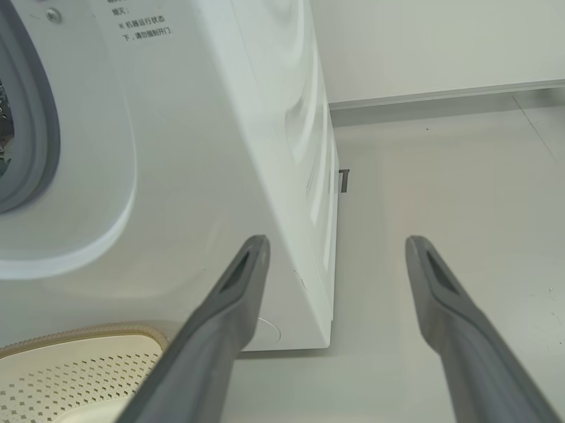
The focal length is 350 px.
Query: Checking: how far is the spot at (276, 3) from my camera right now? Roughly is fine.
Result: 31 centimeters.
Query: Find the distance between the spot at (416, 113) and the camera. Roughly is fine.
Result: 84 centimeters.
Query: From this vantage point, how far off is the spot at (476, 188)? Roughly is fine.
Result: 61 centimeters.
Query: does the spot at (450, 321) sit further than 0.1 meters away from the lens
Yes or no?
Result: No.
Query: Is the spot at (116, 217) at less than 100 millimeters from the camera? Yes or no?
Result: No.
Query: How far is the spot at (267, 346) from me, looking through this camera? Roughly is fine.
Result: 44 centimeters.
